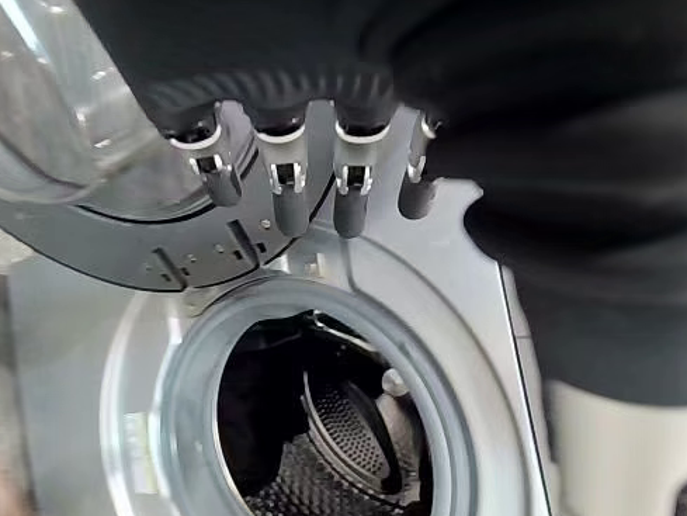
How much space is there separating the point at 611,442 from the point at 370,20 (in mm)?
74

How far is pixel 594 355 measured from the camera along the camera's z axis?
68 millimetres

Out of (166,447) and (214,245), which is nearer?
(214,245)

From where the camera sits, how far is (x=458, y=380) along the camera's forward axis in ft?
1.103

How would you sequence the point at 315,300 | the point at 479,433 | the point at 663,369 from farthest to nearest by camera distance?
the point at 315,300 > the point at 479,433 > the point at 663,369

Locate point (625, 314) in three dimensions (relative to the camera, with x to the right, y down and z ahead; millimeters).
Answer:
(40, 8, 63)

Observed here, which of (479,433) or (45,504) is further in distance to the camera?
(45,504)

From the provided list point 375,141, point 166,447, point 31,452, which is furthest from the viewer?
point 31,452

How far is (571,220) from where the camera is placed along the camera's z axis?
0.206 feet

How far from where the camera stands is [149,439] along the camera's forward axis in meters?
0.474

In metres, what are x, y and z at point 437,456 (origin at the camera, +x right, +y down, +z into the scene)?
(0.075, 0.159, 0.347)

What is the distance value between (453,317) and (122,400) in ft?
1.238

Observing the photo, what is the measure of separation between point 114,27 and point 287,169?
8.5cm

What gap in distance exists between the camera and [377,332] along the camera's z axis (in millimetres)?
368

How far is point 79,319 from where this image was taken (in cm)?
52.2

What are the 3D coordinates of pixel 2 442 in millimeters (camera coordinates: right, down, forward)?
(-466, 251, 566)

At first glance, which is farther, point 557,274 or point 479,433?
point 479,433

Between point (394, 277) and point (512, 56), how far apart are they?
30.6cm

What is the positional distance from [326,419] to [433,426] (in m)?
0.494

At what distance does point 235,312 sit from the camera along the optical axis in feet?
1.441

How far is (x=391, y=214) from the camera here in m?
0.359

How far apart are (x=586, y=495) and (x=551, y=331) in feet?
0.104

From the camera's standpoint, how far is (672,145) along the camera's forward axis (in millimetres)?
52
